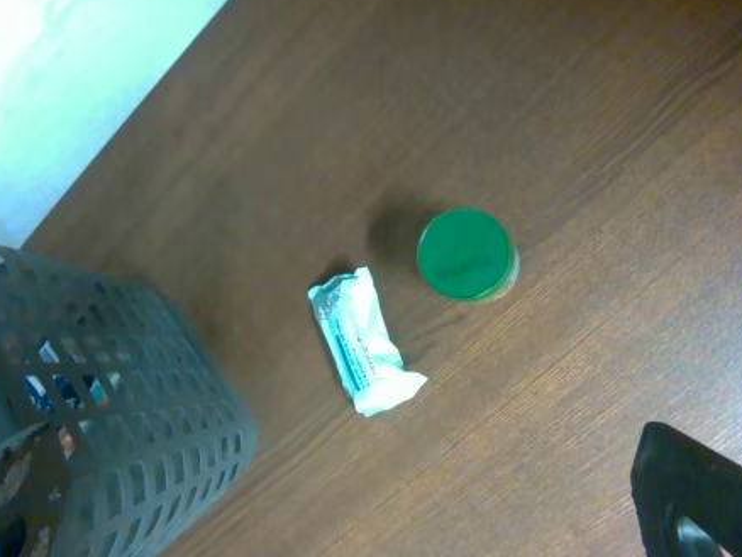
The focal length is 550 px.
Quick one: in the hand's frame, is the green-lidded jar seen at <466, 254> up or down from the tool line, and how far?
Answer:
down: 0.093 meters
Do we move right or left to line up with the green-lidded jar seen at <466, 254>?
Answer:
right
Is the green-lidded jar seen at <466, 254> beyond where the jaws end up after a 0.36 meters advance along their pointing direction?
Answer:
no
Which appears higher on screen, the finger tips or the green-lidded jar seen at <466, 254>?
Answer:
the green-lidded jar seen at <466, 254>
